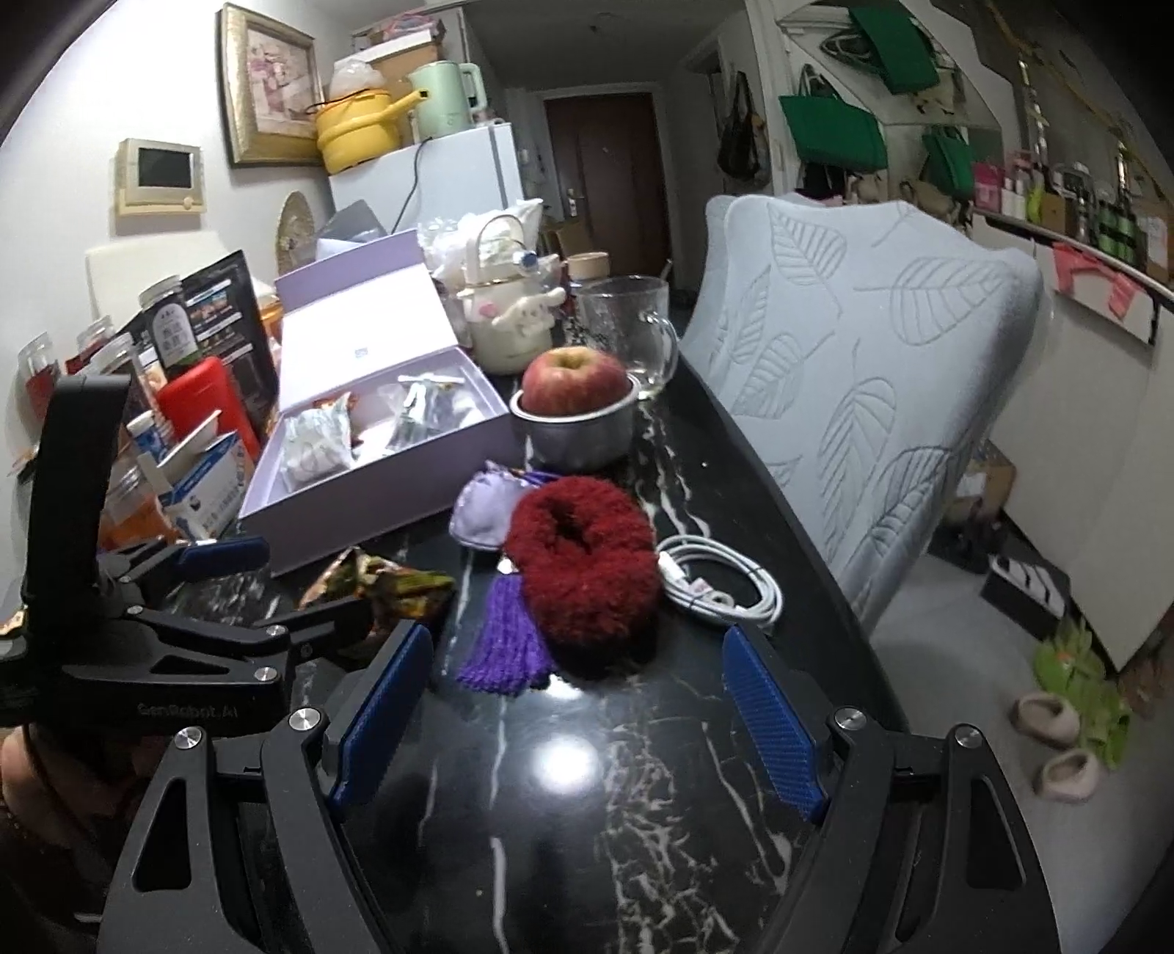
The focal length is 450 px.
<question>Starting from the apple located at x=564, y=382, which way in the image do you go to reach the purple tassel located at x=507, y=660: up or down?</question>
<answer>down</answer>
<question>With the gripper camera view in mind, would the apple located at x=564, y=382 be wider than 4 cm?</question>
<answer>yes</answer>
